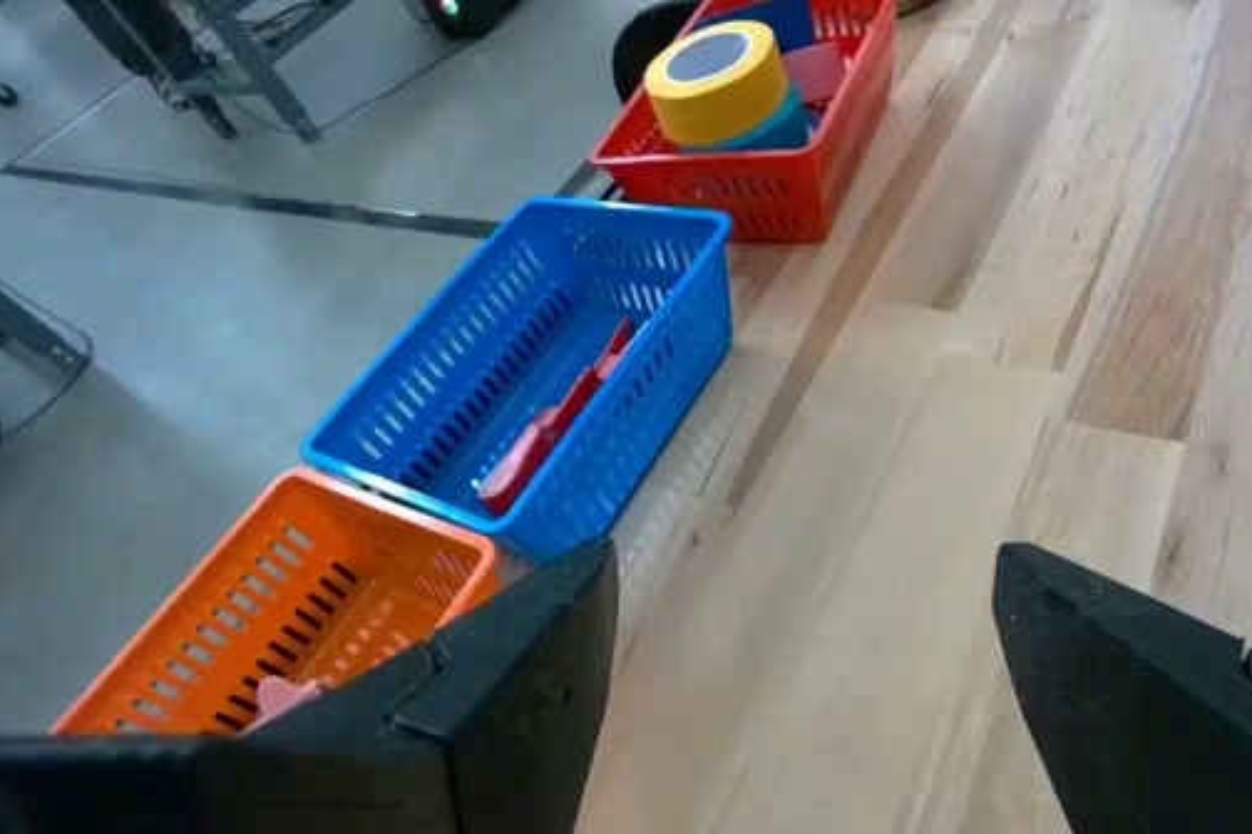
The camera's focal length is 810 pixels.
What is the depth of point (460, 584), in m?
0.28
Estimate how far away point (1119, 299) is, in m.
0.30
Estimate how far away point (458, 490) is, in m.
0.34
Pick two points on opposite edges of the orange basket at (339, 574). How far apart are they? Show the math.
Physical size ≈ 13.0 cm
Edge pixels: (55, 725), (425, 516)
Size in pixels = √((425 - 55)² + (725 - 516)²) = 425 px
